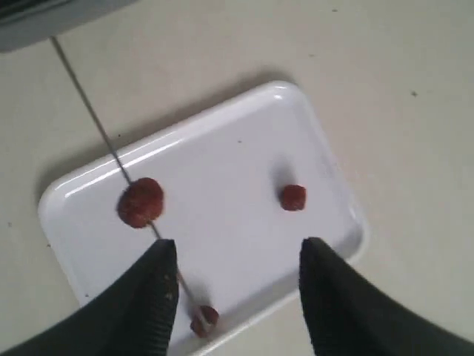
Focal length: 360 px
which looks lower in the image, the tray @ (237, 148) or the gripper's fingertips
The gripper's fingertips
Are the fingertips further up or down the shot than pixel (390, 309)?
Up
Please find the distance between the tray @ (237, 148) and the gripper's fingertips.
About 23.2 cm
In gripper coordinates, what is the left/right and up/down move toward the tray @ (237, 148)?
Right by 0.3 cm / down by 3.5 cm
